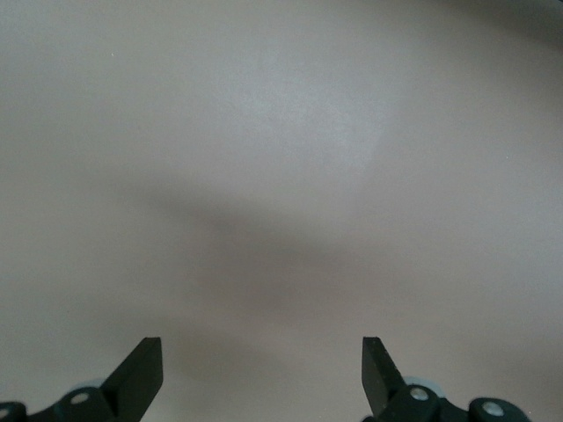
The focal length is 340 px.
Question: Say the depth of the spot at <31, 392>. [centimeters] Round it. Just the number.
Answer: 54

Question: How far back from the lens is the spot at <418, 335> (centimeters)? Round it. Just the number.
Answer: 53

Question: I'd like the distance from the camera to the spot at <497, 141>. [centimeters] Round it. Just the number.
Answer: 48

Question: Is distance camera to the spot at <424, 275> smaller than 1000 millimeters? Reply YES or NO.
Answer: YES

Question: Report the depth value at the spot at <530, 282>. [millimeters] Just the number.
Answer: 519

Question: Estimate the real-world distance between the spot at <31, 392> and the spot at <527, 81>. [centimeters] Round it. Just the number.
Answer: 87

